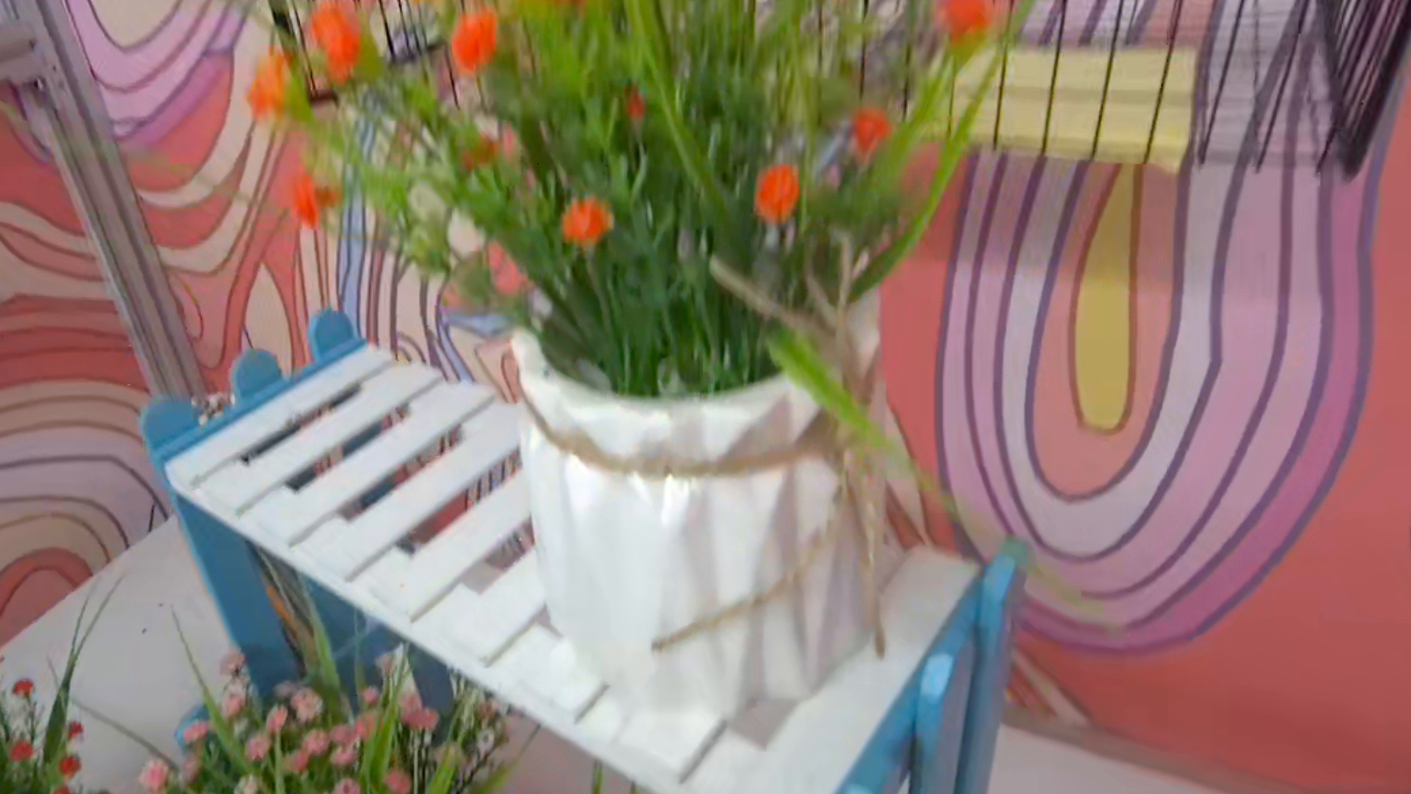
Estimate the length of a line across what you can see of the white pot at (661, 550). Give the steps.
Actual size ≈ 7.3 cm
Edges: (534, 531), (844, 507)
Size in pixels = √((844 − 534)² + (531 − 507)²) = 311 px
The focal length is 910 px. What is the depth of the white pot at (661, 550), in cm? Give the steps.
Depth = focal length × actual size ÷ size in pixels = 910 × 7.3 ÷ 311 = 21.4 cm
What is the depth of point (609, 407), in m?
0.190
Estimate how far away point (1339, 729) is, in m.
0.493
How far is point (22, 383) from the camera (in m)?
0.745
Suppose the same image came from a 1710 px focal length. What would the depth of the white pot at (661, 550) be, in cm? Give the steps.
Depth = focal length × actual size ÷ size in pixels = 1710 × 7.3 ÷ 311 = 40.1 cm
